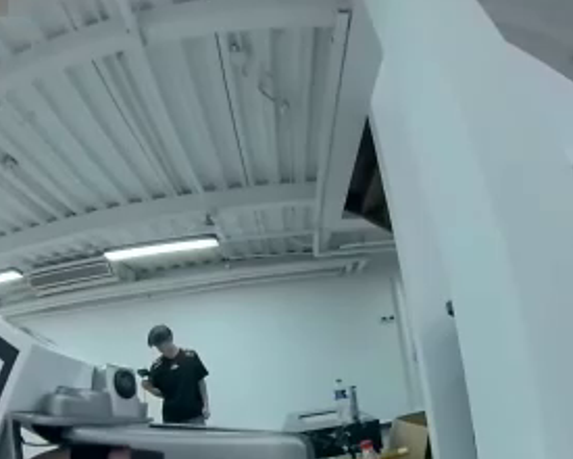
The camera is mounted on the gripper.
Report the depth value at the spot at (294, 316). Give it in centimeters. I'd say 386.5 centimeters.
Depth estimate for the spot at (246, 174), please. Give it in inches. Around 115.6 inches.
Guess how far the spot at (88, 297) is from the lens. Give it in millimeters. Somewhere near 3813 millimeters.
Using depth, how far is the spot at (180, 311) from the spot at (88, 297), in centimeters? My estimate is 120.6 centimeters.
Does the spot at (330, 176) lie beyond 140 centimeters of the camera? yes
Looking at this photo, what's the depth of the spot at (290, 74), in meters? About 2.037 meters.
